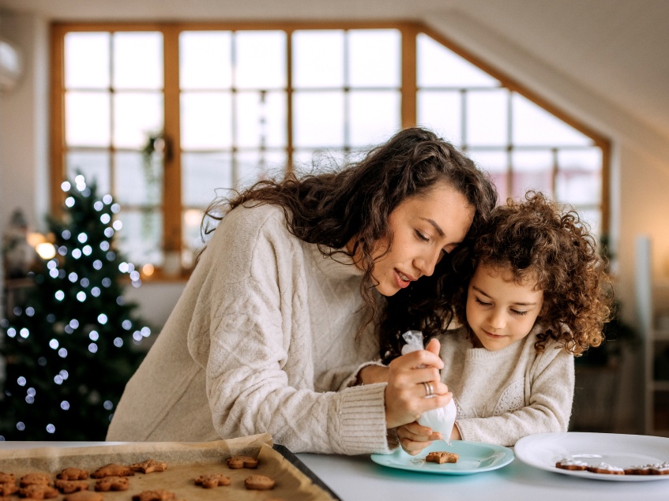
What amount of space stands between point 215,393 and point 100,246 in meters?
3.17

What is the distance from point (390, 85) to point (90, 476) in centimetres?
499

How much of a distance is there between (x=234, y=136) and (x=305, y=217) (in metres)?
4.45

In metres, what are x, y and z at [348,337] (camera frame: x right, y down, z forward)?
(0.03, 0.18, 1.73)

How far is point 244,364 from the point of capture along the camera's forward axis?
1377mm

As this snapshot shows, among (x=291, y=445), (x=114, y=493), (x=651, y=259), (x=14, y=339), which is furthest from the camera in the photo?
(x=651, y=259)

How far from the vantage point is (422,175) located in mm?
1565

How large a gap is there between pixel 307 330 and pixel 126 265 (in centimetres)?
313

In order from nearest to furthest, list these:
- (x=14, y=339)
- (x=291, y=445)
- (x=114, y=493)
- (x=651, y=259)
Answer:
1. (x=114, y=493)
2. (x=291, y=445)
3. (x=14, y=339)
4. (x=651, y=259)

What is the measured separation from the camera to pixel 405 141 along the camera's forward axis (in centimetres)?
163

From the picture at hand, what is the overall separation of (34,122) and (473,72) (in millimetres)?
2981

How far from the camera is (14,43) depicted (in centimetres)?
564

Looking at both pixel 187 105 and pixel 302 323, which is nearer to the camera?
pixel 302 323

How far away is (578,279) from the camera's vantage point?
168cm

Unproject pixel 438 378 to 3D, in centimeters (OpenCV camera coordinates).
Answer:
(16, 19, 126)

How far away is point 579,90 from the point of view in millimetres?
5540

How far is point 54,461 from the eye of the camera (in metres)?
1.20

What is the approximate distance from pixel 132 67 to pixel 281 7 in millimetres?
1181

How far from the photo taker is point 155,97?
19.3ft

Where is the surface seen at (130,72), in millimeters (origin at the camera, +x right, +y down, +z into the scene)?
(-1400, -1225, 5881)

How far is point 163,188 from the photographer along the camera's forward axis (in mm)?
5858

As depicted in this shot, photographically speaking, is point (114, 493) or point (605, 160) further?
point (605, 160)

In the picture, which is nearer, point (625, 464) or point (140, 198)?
point (625, 464)
